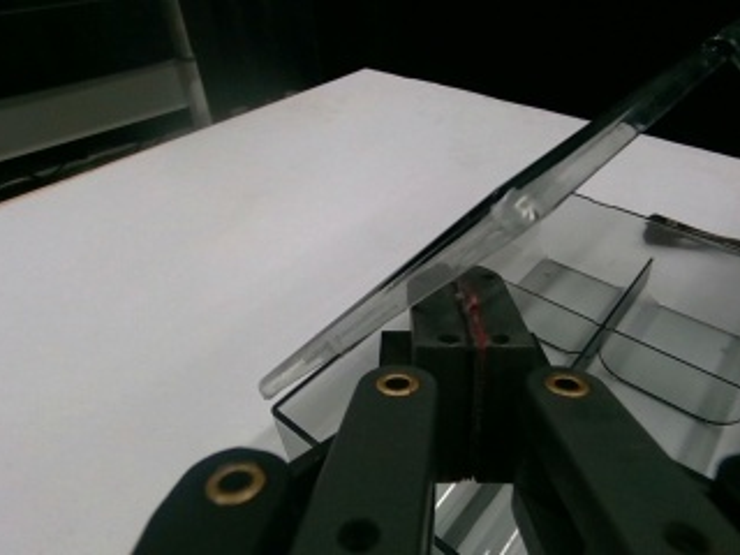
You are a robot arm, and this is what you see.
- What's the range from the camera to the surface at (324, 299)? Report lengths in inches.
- About 10.4 inches.
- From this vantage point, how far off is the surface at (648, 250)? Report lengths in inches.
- 9.1 inches or so.
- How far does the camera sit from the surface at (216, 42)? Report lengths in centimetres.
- 153.3 centimetres, roughly.
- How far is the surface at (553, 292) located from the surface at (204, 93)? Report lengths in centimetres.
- Roughly 155.7 centimetres in a straight line.
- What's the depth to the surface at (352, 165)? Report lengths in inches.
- Estimated at 15.1 inches.
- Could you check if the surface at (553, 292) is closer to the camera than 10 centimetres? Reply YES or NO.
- NO
